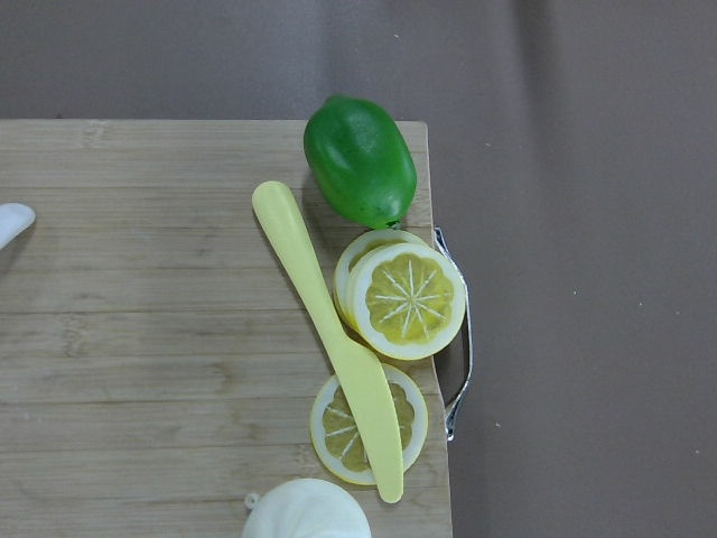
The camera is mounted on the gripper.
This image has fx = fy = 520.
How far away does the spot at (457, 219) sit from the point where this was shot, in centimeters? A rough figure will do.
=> Maybe 31 centimeters.
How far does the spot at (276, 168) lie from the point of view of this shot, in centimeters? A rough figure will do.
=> Around 29 centimeters.
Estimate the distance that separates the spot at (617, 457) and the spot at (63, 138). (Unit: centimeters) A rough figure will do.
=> It's about 35 centimeters.
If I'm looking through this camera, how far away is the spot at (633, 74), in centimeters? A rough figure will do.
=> Around 34 centimeters.
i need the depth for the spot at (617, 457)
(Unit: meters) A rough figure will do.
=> Roughly 0.28 meters.
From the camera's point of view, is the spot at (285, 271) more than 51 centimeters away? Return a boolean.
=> False
